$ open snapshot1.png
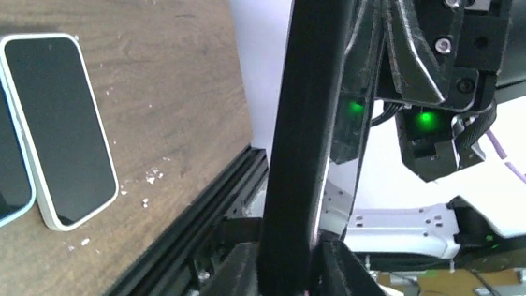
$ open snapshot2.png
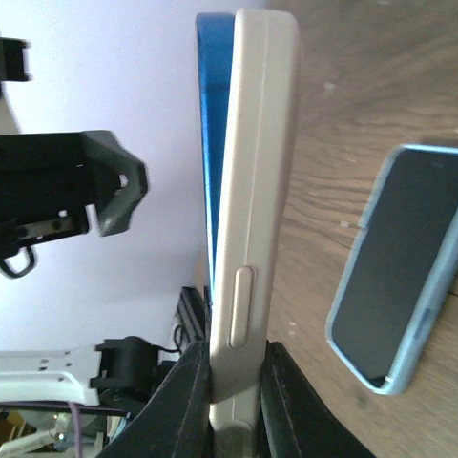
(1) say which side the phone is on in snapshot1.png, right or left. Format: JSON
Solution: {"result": "left"}
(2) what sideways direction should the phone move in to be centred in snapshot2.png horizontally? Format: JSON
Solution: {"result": "left"}
